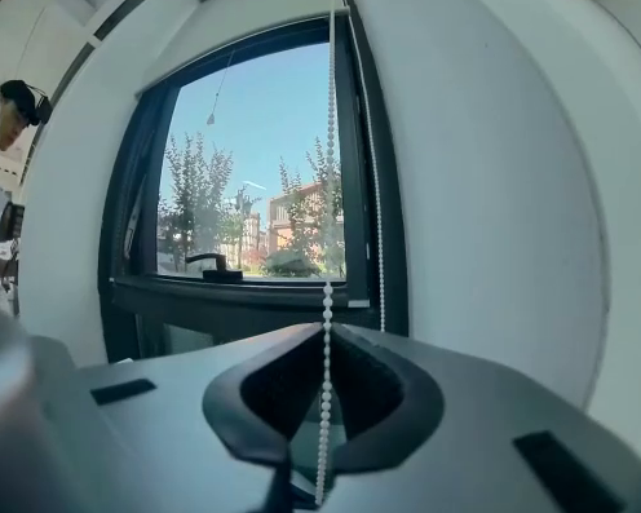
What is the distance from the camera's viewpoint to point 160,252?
1.657 feet

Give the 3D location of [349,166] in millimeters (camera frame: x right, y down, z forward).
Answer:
(47, -147, 295)

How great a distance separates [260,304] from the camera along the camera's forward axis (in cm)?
32.7

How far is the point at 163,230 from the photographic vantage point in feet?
1.638

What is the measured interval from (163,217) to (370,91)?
63.5 cm

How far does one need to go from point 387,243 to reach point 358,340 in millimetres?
182

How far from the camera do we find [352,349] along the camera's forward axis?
86 millimetres

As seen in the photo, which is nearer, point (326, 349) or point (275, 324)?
point (326, 349)

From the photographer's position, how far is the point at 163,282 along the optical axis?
383 mm

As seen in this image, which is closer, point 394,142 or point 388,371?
point 388,371

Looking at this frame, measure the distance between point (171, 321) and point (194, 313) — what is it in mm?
85

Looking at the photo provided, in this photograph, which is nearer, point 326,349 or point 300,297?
point 326,349

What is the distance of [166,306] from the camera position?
376 mm

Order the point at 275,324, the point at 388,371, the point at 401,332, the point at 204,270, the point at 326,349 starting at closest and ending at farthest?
1. the point at 388,371
2. the point at 326,349
3. the point at 401,332
4. the point at 275,324
5. the point at 204,270

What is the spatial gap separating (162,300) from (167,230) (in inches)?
9.10

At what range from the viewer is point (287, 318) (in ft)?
1.051

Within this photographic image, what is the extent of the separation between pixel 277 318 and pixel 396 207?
255mm

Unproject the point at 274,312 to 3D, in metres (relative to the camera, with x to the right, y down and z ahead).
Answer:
(-0.077, 0.094, 0.324)

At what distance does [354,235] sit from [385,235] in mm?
55

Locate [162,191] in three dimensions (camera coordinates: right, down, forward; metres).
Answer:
(-0.498, -0.187, 0.497)

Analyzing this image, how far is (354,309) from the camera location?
0.982 ft

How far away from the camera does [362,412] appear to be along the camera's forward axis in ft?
0.259

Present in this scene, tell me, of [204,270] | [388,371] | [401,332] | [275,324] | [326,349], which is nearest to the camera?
[388,371]
